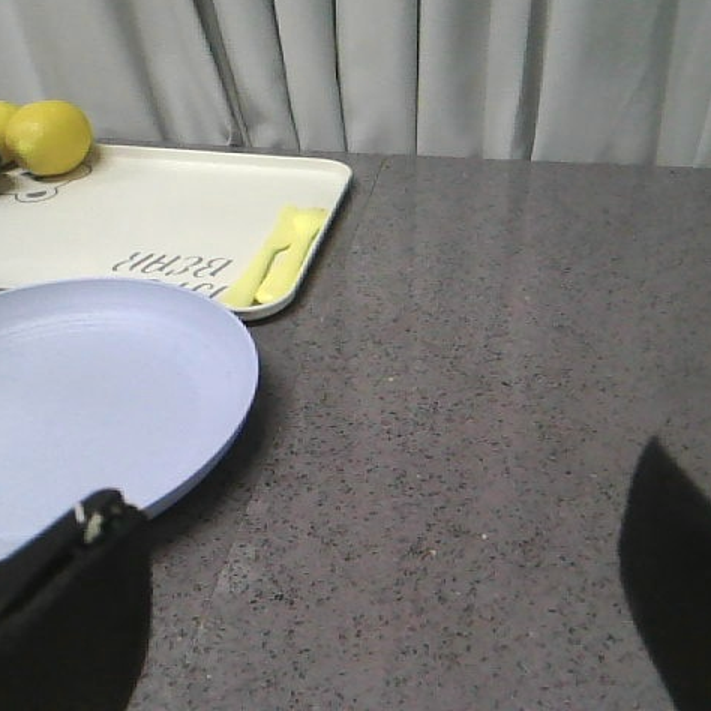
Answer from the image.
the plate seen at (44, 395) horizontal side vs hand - Left
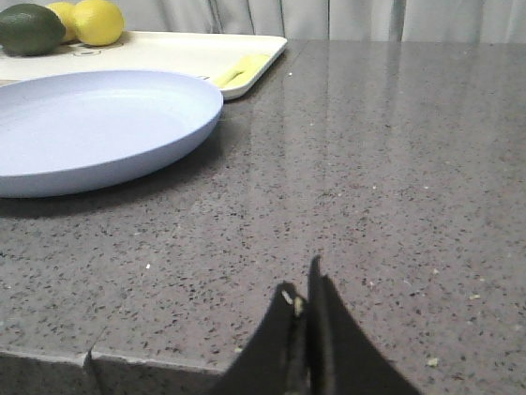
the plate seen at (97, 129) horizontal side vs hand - Left
